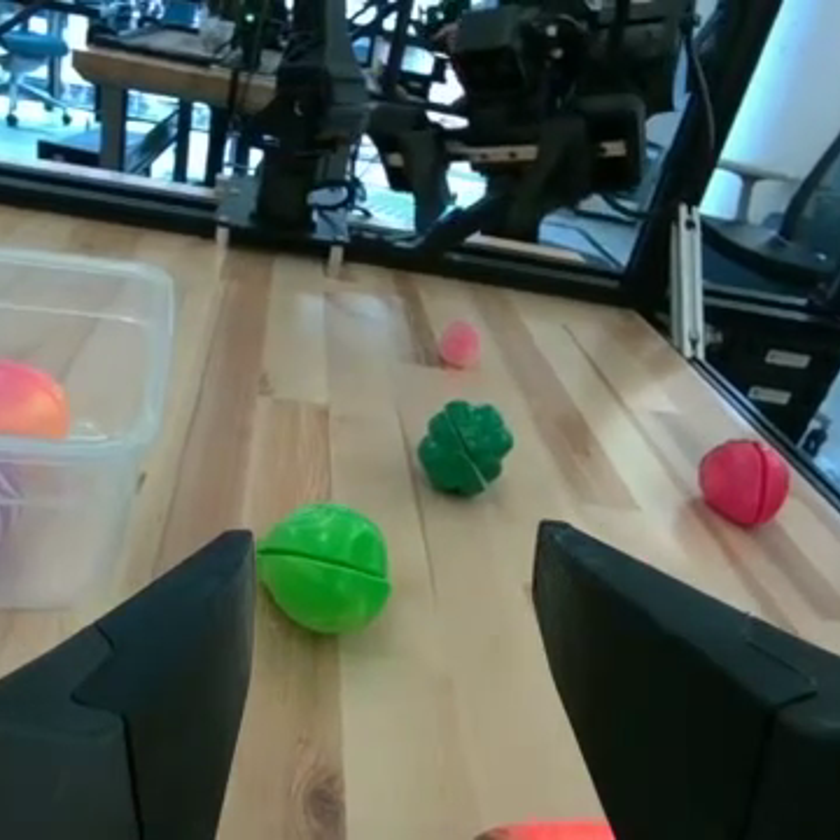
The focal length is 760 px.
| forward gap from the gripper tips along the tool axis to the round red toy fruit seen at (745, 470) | 29.4 centimetres |
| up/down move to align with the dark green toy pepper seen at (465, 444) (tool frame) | down 8.5 centimetres |
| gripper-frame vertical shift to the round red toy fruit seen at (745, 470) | down 11.1 centimetres |
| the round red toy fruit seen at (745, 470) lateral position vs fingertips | right 22.8 centimetres |
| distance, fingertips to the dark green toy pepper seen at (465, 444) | 28.6 centimetres |
